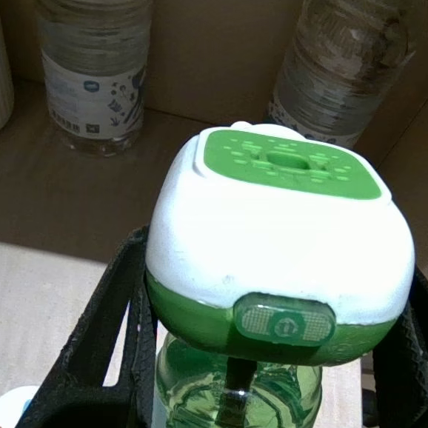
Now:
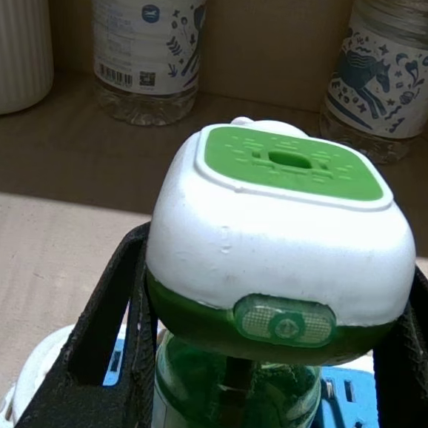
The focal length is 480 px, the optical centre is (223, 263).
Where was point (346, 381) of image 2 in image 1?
out of view
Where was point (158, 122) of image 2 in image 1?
[107, 154]
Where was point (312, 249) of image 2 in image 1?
moved
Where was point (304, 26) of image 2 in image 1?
[238, 70]
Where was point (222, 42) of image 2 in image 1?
[165, 75]
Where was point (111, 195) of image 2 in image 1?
[58, 238]
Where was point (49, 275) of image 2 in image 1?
[6, 321]
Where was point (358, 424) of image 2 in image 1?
out of view
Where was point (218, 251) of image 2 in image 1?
moved
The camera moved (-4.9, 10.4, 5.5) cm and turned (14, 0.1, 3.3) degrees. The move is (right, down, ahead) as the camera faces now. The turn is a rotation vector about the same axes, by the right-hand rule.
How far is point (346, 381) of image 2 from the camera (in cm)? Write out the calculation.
In image 1: out of view, so can't triangulate
Depth by eye: about 16.5 cm
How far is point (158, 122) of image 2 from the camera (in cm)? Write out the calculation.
In image 1: (107, 154)
Lens distortion: small
Without the rotation = (107, 154) rotated by (-14, -0.1, -3.3) degrees = (106, 280)
Parallax in y = 280 - 122 = 158 px
Pixels from centre = 280 - 263 = 17 px
Depth = (focal length * move down - pixels from centre * move ahead) / parallax = (480 * 10.4 - 17 * 5.5) / 158 = (4992 - 93.5) / 158 = 4898.5 / 158 = 31.0 cm
